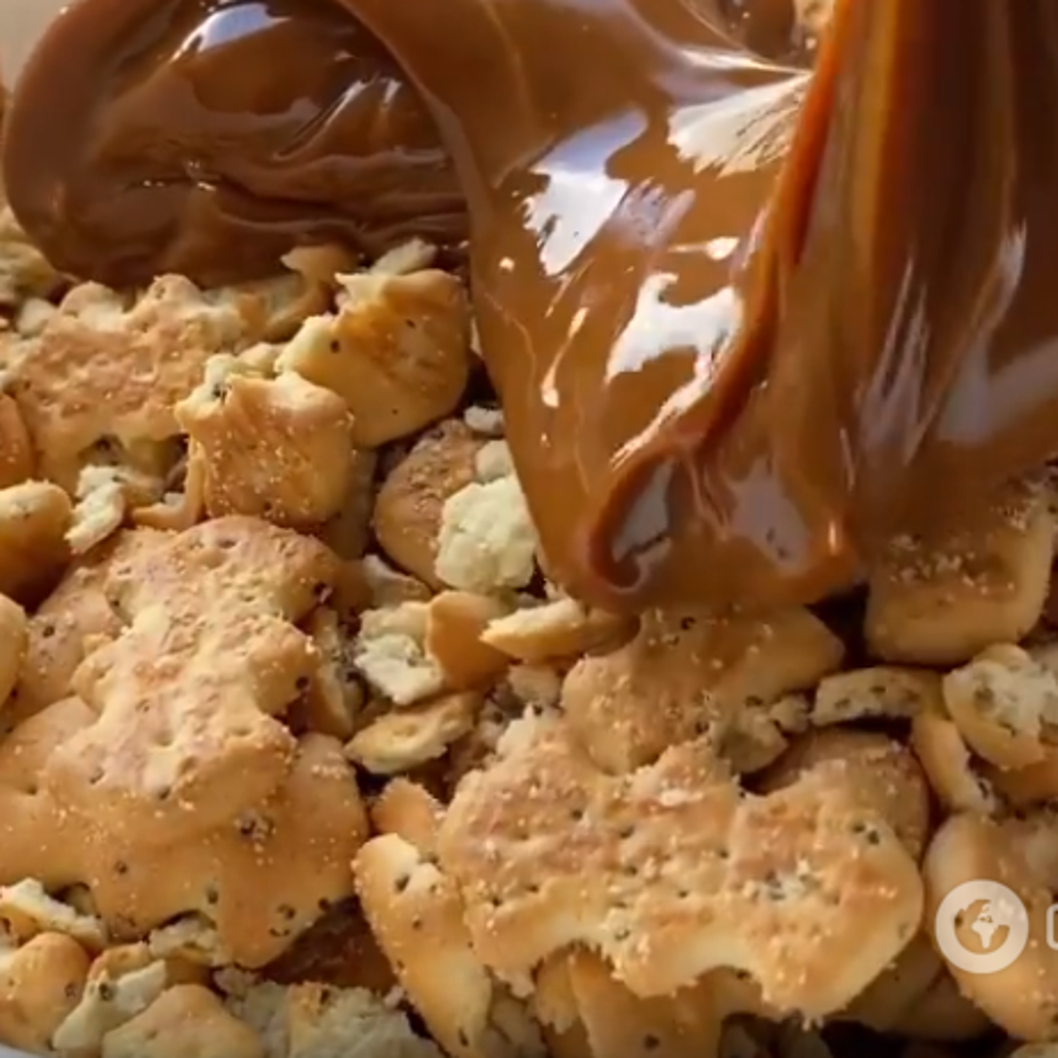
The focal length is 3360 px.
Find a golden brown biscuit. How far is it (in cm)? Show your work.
Pixel: (678, 868)
Edges: (439, 836), (921, 909)
Size in the image = sqrt((921 - 439)^2 + (909 - 836)^2) = 487 px
True size: about 4.5 cm
Distance from the camera = focal length * true size / size in the image = 3360 * 4.5 / 487 = 31.0 cm
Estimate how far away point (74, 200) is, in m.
0.386
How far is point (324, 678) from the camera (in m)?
0.340
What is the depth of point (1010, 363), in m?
0.315
